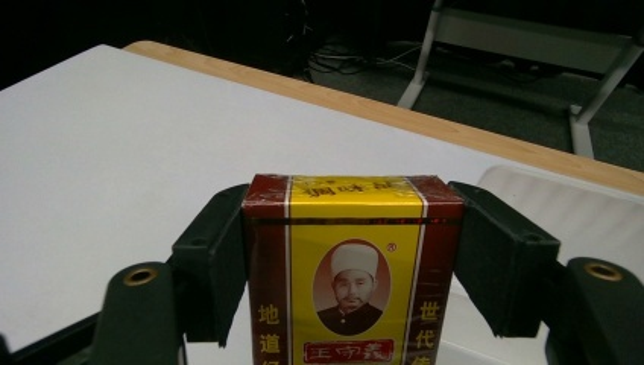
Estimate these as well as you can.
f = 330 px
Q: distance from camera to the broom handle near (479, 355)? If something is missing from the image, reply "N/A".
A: N/A
